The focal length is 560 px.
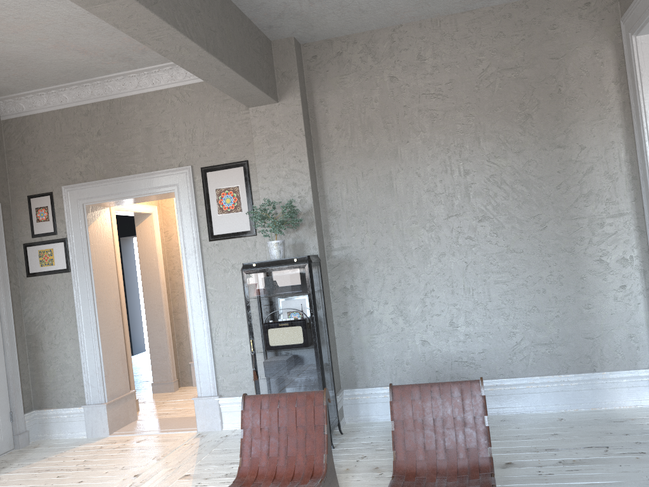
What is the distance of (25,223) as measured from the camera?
18.0 feet

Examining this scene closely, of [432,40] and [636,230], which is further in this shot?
[432,40]

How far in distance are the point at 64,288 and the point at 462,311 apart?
3752 mm

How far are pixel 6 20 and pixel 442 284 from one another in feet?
12.2

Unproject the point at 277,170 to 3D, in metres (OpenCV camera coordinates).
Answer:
(-0.60, -0.61, 4.74)

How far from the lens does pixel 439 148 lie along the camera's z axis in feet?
15.3

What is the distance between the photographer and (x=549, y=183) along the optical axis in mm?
4484

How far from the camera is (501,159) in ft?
15.0

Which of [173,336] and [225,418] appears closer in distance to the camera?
[225,418]

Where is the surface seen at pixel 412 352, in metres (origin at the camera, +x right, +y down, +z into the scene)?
(0.54, 0.91, 4.72)

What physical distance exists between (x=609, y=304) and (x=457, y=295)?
3.83 feet

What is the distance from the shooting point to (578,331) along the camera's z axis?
4.45m

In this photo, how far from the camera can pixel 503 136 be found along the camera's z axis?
14.9 feet

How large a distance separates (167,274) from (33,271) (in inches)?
72.1

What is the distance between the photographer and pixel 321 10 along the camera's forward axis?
426 cm

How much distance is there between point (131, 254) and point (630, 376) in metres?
9.11

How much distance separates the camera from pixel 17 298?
215 inches

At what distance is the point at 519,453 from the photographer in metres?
3.72

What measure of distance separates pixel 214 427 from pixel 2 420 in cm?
194

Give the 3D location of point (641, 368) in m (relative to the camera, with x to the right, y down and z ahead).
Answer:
(2.27, 0.97, 4.35)

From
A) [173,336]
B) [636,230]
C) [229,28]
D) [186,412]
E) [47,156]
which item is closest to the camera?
[229,28]

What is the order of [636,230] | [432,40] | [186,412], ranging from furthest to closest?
[186,412], [432,40], [636,230]

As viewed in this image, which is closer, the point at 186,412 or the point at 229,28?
the point at 229,28
